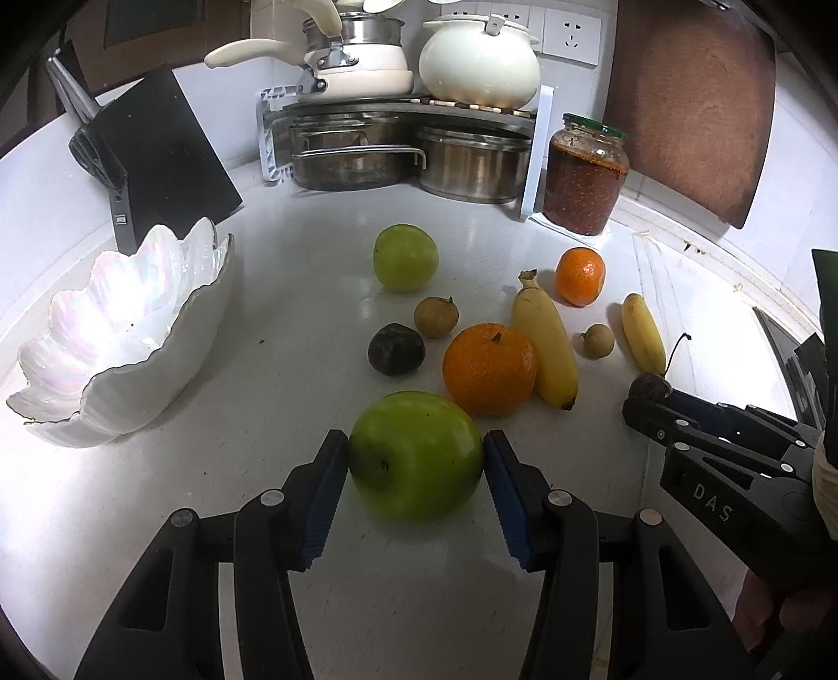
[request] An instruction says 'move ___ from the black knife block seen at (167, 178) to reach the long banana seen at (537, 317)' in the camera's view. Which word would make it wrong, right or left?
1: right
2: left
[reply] 2
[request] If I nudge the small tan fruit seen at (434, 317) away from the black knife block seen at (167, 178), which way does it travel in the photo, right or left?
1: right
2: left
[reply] 1
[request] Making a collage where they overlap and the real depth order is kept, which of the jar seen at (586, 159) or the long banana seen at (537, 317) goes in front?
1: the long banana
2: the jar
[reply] 1
